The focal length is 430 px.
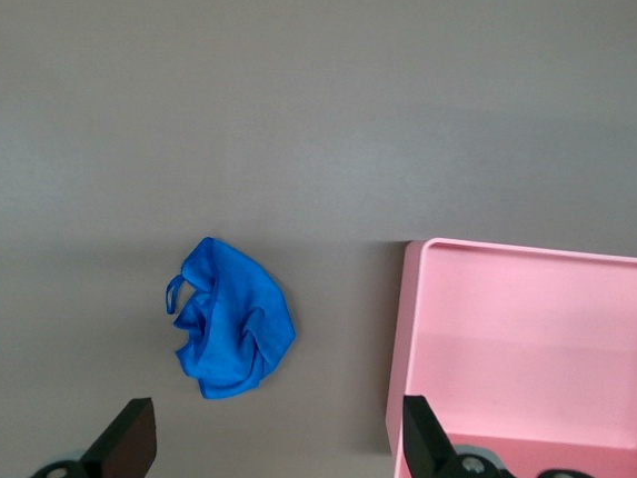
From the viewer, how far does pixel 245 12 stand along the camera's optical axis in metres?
0.46

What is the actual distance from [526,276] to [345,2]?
14.28 inches

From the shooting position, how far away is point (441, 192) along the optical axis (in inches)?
19.09

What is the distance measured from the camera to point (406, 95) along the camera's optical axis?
476mm

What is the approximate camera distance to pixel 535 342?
497 millimetres

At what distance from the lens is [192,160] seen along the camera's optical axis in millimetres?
474

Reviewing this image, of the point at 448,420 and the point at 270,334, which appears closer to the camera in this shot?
the point at 270,334

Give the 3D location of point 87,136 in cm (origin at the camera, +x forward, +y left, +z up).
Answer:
(46.8, 25.6, 11.4)

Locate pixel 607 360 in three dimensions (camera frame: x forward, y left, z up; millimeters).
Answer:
(501, -336, -142)

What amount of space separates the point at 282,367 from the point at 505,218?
30.5 centimetres

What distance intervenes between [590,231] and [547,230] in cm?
5.0

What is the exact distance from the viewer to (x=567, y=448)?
1.633ft

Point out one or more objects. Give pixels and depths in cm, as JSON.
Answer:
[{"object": "pink bin", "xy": [537, 347], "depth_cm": 49.7}]

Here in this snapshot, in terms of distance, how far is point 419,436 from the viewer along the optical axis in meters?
0.12

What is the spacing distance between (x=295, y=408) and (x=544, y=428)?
29.4 cm

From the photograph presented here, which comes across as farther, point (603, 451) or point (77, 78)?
point (603, 451)

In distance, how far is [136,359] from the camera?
19.25 inches
